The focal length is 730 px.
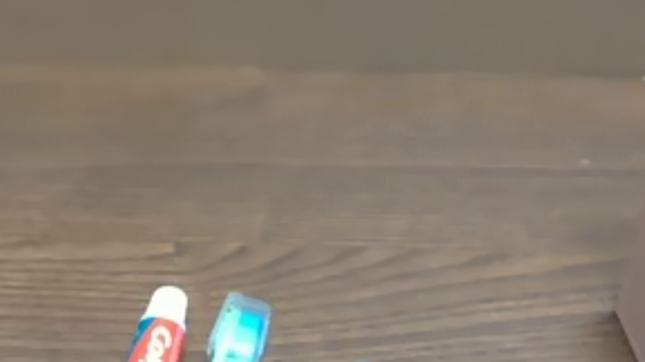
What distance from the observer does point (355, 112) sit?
547 mm

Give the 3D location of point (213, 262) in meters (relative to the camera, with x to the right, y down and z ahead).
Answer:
(-0.058, 0.044, 0.393)

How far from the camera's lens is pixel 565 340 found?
34.5cm

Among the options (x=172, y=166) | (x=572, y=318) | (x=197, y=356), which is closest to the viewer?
(x=197, y=356)

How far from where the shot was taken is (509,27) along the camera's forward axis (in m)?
0.59

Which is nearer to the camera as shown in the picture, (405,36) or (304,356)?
(304,356)

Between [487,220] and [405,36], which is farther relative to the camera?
[405,36]

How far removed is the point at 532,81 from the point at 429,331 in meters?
0.32

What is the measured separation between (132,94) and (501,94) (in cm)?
29.1

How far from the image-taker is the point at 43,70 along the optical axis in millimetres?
609

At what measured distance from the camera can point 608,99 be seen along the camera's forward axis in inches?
22.46

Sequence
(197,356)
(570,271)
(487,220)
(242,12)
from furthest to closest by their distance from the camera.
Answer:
1. (242,12)
2. (487,220)
3. (570,271)
4. (197,356)

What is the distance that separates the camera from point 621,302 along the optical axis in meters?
0.36

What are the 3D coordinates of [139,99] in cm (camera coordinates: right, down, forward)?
(-14.1, -6.3, 56.2)

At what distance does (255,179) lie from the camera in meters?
0.46

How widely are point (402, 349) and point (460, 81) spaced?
0.31 metres

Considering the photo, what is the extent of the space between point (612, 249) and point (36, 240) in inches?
12.72

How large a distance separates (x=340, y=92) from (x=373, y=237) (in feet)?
0.64

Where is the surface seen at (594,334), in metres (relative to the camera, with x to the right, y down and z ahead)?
(0.132, 0.074, 0.350)

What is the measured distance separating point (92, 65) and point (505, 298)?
1.342 ft

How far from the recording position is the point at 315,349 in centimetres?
33.9

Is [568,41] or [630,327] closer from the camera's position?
[630,327]

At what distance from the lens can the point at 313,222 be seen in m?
0.43
